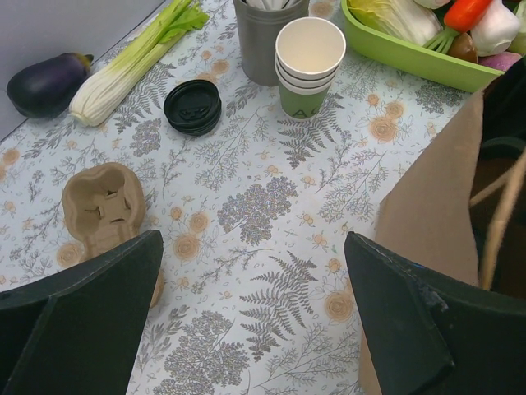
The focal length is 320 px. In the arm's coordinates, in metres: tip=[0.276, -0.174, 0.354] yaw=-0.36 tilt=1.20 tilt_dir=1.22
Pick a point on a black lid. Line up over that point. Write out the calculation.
Black lid: at (192, 106)
Spot straight below the gripper: (262, 286)
Gap right in the picture ~ -0.113 m
Gap up in the picture ~ 0.280 m
Picture right, in the arm's axes = (cos(yaw), sin(yaw)) = (cos(-0.36), sin(-0.36)) = (0.936, -0.352)
Picture up, in the arm's axes = (-sin(yaw), cos(yaw)) = (0.352, 0.936)
Move = gap right * picture right + gap up * picture up = -0.113 * (0.936, -0.352) + 0.280 * (0.352, 0.936) = (-0.007, 0.302) m
New position = tip + move = (0.276, -0.174) + (-0.007, 0.302) = (0.269, 0.128) m
Distance to move = sqrt((-0.007)**2 + 0.302**2) = 0.302 m
Lined up to begin with (within 0.02 m)? 0.302 >= 0.02, so no
